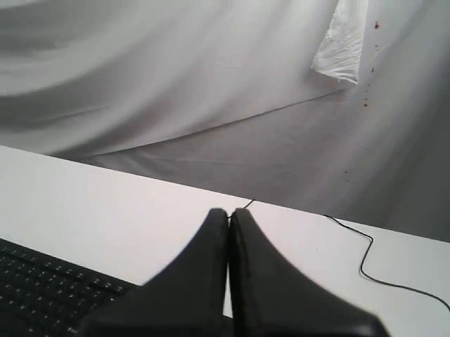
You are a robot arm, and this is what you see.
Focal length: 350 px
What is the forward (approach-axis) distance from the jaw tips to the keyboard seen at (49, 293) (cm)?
27.1cm.

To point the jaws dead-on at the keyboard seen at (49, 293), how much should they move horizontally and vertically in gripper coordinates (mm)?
230mm left; 260mm down.

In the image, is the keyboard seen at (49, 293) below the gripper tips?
Yes.

